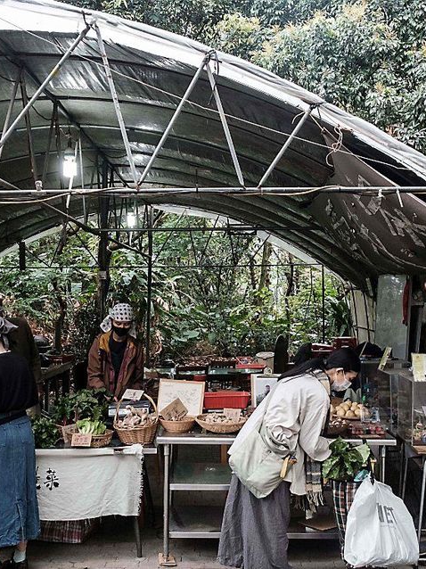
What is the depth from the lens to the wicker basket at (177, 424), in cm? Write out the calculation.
Edges: (161, 425), (195, 422)
True span parallel to the image plane ≈ 28.0 cm
Span in pixels = √((195 − 161)² + (425 − 422)²) = 34 px
Focal length ≈ 670 px
Distance from the camera = focal length × true span / span in pixels = 670 × 28.0 / 34 = 551.8 cm
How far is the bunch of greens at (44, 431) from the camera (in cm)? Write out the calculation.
Edges: (41, 414), (41, 448)
True span parallel to the image plane ≈ 28.4 cm
Span in pixels = 448 − 414 = 34 px
Distance from the camera = focal length × true span / span in pixels = 670 × 28.4 / 34 = 559.6 cm
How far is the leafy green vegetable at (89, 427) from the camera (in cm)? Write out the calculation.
Edges: (75, 424), (106, 428)
True span parallel to the image plane ≈ 25.4 cm
Span in pixels = √((106 − 75)² + (428 − 424)²) = 31 px
Distance from the camera = focal length × true span / span in pixels = 670 × 25.4 / 31 = 549.0 cm
